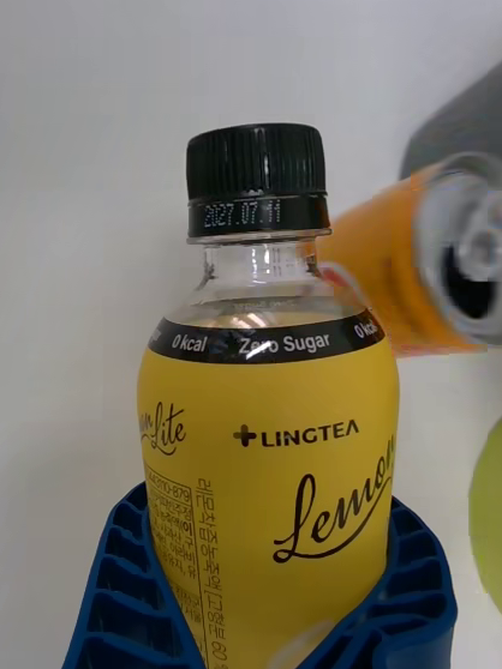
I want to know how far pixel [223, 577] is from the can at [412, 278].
I'd say 100 millimetres.
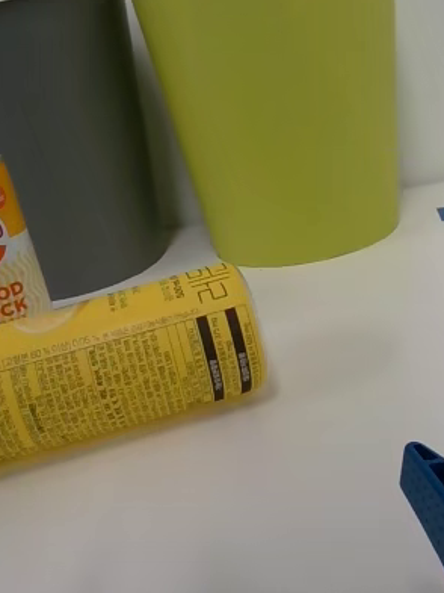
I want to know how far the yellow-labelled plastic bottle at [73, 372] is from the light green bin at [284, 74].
I'd say 250 millimetres.
